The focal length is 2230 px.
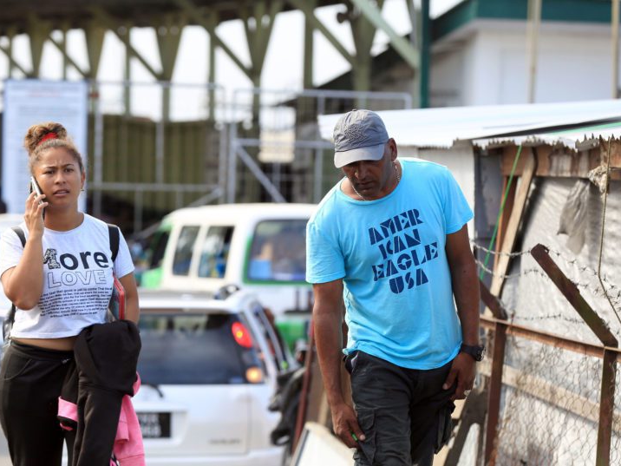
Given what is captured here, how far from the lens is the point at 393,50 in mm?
38528

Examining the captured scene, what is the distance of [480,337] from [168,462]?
292cm

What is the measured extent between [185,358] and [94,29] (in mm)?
44197

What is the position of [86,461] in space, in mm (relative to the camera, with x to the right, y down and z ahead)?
(-862, 877, 8555)

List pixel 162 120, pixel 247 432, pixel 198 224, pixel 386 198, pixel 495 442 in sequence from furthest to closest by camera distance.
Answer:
pixel 162 120, pixel 198 224, pixel 247 432, pixel 495 442, pixel 386 198

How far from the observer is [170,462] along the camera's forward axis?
13.2m

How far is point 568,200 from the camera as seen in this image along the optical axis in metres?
9.97

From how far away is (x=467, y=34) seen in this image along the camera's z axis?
32700mm

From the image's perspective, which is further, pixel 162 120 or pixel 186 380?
pixel 162 120

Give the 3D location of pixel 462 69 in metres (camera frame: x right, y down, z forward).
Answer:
(2.32, -2.49, 33.93)

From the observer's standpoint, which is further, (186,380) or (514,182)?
(186,380)

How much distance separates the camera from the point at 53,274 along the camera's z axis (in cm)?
857

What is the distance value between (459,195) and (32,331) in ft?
5.83

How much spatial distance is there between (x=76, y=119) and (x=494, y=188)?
2244cm

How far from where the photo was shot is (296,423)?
13212mm

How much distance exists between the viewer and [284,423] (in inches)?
526

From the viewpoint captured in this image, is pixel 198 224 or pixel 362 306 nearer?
pixel 362 306

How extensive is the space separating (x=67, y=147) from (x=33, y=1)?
42147 millimetres

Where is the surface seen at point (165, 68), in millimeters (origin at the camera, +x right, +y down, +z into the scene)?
(-3192, -3621, 48904)

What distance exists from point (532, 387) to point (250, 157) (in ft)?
85.5

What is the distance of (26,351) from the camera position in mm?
8617

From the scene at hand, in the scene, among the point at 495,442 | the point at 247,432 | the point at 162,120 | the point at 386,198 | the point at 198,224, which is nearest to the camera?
the point at 386,198

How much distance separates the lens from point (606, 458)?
26.4 feet
